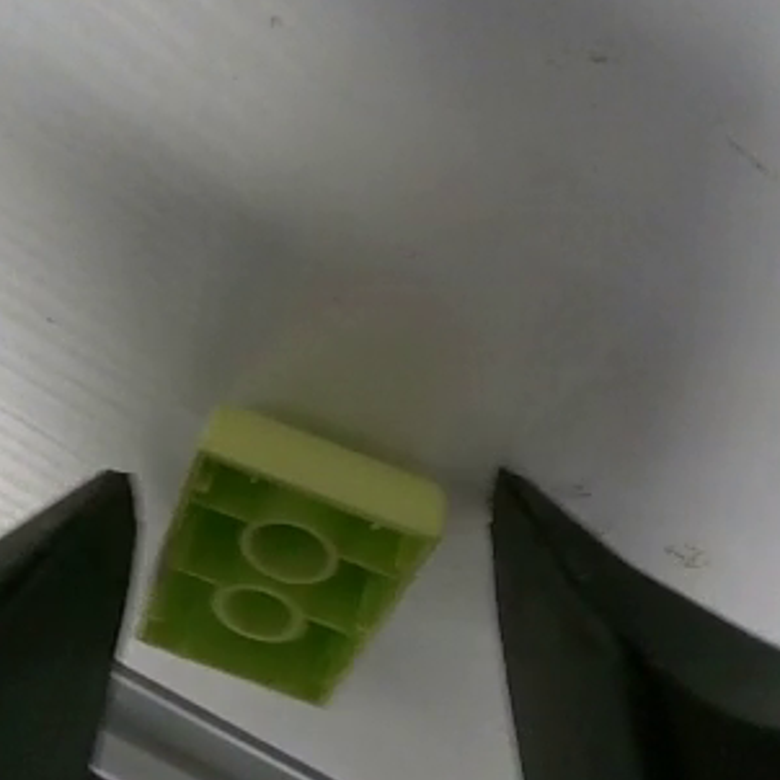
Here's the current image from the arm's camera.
### Looking at the studded lime brick at pixel (298, 538), how wide is it in millimetres?
31

### the depth at the studded lime brick at pixel (298, 538) in millimetres?
138

